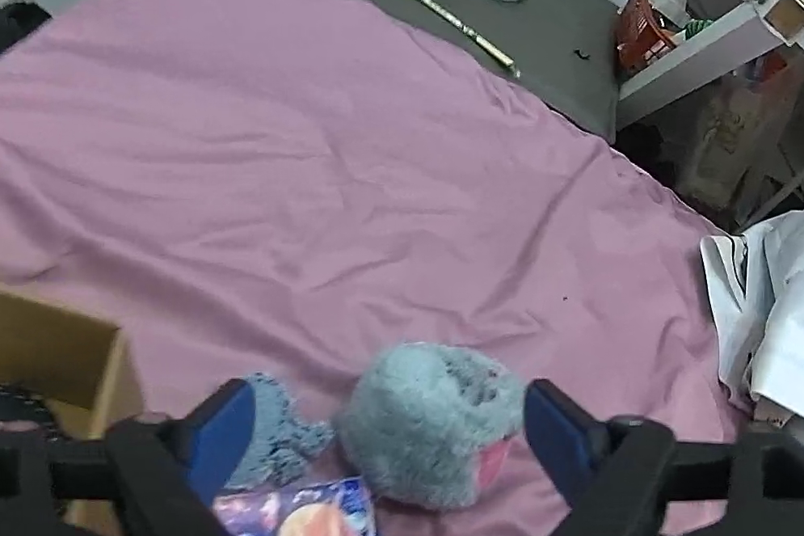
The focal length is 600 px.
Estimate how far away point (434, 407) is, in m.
0.242
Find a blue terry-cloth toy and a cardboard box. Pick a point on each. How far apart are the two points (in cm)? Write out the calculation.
Blue terry-cloth toy: pixel (427, 421), depth ≈ 23.8 cm
Cardboard box: pixel (36, 341), depth ≈ 19.9 cm
Gap in the image plane ≈ 15.4 cm
Depth gap = 23.8 - 19.9 = 3.9 cm
Distance = sqrt(gap in the image plane^2 + depth gap^2) = sqrt(15.4^2 + 3.9^2) = 15.9 cm
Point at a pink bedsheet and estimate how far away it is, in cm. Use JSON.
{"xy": [225, 158], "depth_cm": 36.5}
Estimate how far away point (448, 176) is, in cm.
43.3
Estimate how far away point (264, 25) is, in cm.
44.9
